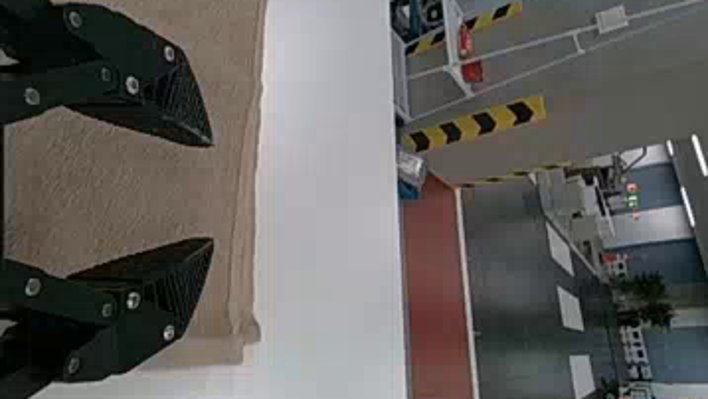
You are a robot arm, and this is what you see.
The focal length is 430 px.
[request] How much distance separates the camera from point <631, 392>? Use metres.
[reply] 7.531
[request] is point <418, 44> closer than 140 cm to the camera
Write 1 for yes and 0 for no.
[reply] 0
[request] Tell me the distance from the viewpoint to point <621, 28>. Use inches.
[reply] 77.3
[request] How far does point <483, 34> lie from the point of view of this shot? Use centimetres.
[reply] 240.5
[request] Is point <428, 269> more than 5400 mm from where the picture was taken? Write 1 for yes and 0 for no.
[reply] 0
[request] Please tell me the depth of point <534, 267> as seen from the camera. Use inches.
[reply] 202.5
